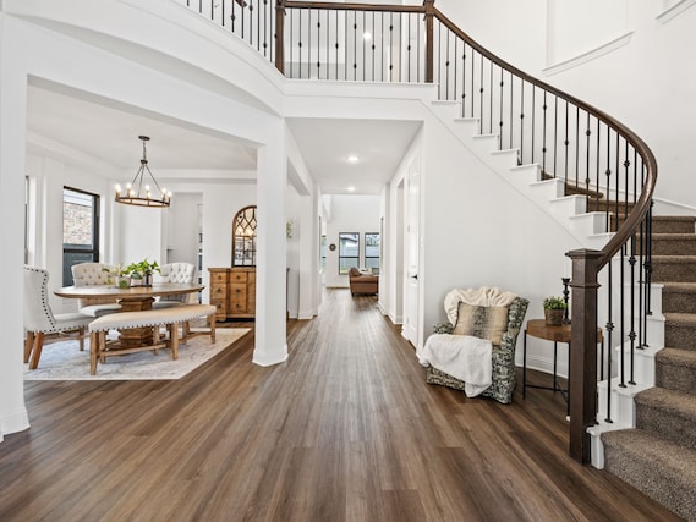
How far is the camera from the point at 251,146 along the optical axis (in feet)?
12.0

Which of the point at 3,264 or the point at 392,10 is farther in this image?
the point at 392,10

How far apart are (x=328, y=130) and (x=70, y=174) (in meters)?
4.67

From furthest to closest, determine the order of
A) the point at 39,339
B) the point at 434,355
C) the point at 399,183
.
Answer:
the point at 399,183, the point at 39,339, the point at 434,355

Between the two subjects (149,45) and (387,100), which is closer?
(149,45)

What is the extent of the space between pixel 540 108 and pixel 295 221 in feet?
15.4

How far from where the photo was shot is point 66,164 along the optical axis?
5.64 metres

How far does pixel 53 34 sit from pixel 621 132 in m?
3.99

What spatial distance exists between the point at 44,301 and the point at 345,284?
36.7 ft

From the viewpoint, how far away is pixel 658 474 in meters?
1.48

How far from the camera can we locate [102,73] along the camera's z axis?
2.53 metres

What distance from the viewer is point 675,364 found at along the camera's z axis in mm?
1812

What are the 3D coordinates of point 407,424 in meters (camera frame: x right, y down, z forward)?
(0.40, 1.08, 2.23)

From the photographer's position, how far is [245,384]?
301 cm

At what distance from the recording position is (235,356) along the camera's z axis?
12.7ft

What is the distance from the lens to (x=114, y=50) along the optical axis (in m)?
2.54

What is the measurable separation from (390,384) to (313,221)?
413 centimetres

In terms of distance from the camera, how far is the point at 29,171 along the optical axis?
5.09 metres

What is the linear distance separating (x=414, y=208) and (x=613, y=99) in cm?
248

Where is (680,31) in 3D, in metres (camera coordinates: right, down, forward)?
(3.25, -2.24, 3.23)

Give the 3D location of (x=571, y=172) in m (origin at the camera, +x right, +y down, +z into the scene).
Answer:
(2.70, -1.06, 4.02)

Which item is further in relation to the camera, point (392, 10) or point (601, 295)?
point (392, 10)

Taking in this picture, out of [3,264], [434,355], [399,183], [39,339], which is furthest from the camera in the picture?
[399,183]
